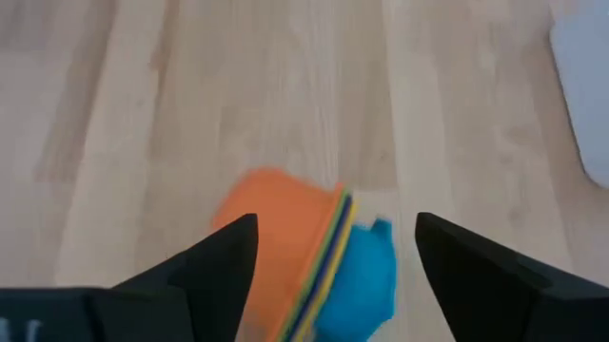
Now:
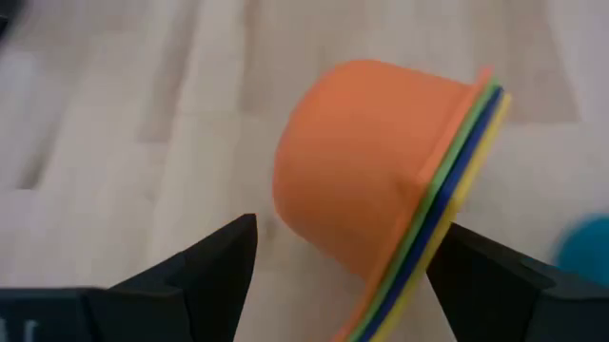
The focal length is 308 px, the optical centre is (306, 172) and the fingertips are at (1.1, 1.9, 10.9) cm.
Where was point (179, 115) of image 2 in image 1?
[85, 156]
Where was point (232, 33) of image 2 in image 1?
[144, 79]
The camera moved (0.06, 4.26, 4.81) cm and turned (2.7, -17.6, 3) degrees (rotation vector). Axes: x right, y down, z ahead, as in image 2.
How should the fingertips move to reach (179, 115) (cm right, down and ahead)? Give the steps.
In image 1: (85, 156)
Lens distortion: small
With the camera's turn undone = (85, 156) rotated by (-2.7, 17.6, -3) degrees = (206, 180)
Disparity in y = 180 - 115 = 65 px
Pixels from centre = 180 - 172 = 8 px
Depth = (focal length * move down - pixels from centre * move ahead) / disparity = (308 * 4.26 - 8 * 4.81) / 65 = (1312.08 - 38.48) / 65 = 1273.6 / 65 = 19.6 cm
Right of the camera = (x - centre x) * depth / focal length = (179 - 306) * 19.6 / 308 = -8.1 cm
Down from the camera = (y - centre y) * depth / focal length = (115 - 172) * 19.6 / 308 = -3.6 cm
Offset = (right, down, depth) - fingertips = (-8.1, -3.6, 19.6) - (1.1, 1.9, 10.9) = (-9.2, -5.5, 8.7) cm
Between the fingers? no
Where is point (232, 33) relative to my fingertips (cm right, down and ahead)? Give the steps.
In image 1: (144, 79)
Lens distortion: small
With the camera's turn undone = (144, 79) rotated by (-2.7, 17.6, -3) degrees = (248, 109)
Disparity in y = 109 - 33 = 76 px
Pixels from centre = 109 - 172 = -63 px
Depth = (focal length * move down - pixels from centre * move ahead) / disparity = (308 * 4.26 - (-63) * 4.81) / 76 = (1312.08 - (-303.03)) / 76 = 1615.11 / 76 = 21.3 cm
Right of the camera = (x - centre x) * depth / focal length = (232 - 306) * 21.3 / 308 = -5.1 cm
Down from the camera = (y - centre y) * depth / focal length = (33 - 172) * 21.3 / 308 = -9.6 cm
Offset = (right, down, depth) - fingertips = (-5.1, -9.6, 21.3) - (1.1, 1.9, 10.9) = (-6.2, -11.5, 10.4) cm
Between the fingers? no
